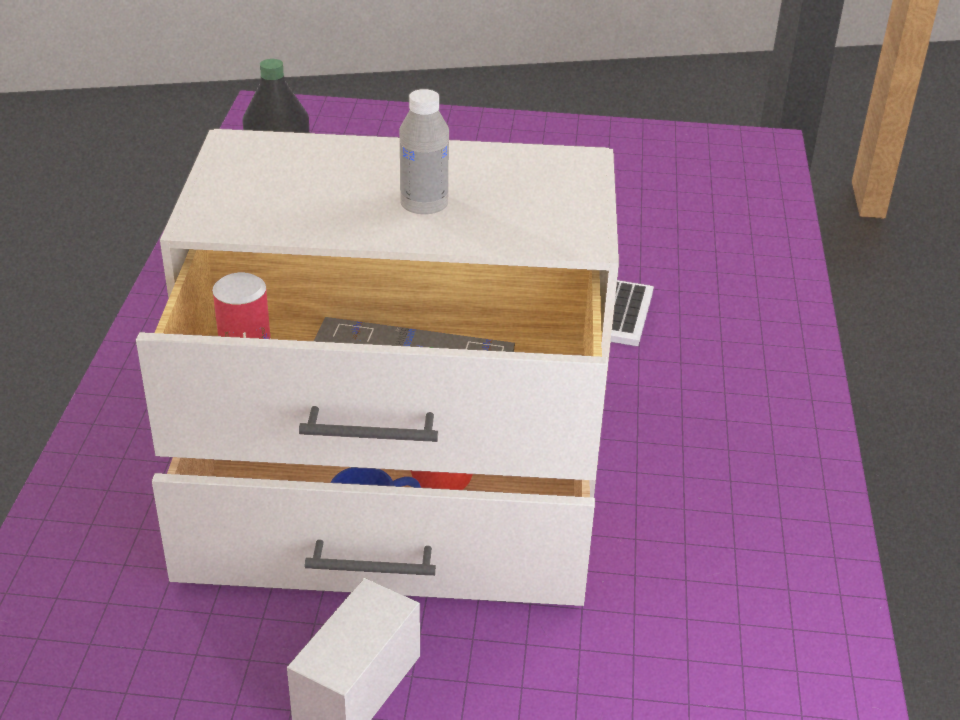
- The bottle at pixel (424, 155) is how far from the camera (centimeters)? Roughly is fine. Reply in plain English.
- Maybe 136 cm.
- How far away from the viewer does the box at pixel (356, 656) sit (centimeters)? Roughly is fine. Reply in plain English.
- Somewhere near 125 cm.
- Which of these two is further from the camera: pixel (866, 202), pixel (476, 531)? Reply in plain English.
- Probably pixel (866, 202).
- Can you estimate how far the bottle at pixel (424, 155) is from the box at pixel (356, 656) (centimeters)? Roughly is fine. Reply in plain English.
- Estimated: 51 cm.
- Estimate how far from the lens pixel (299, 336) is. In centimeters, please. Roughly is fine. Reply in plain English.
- It's about 149 cm away.
